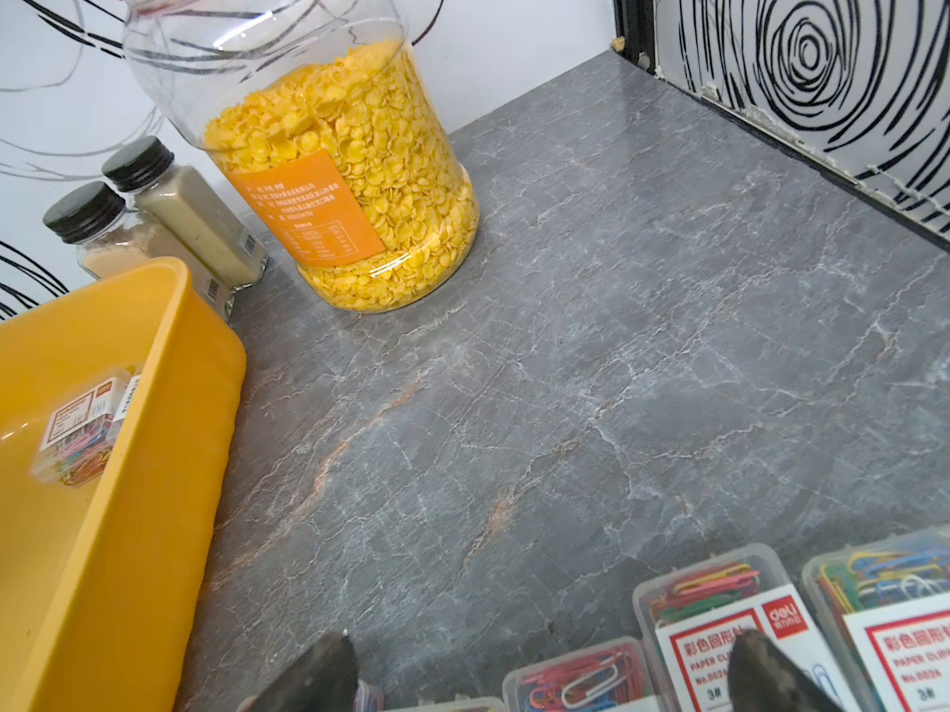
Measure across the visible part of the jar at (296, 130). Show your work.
Actual size ~ 11.8 cm
Edge pixels: (233, 184), (405, 39)
Size in pixels = sqrt((405 - 233)**2 + (184 - 39)**2) = 225 px
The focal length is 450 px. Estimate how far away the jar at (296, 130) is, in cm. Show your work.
Depth = focal length * actual size / size in pixels = 450 * 11.8 / 225 = 23.6 cm
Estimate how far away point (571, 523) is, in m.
0.202
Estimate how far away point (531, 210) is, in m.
0.334
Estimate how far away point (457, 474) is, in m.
0.231
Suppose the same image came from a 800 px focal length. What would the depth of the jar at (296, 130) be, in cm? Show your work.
Depth = focal length * actual size / size in pixels = 800 * 11.8 / 225 = 42.0 cm
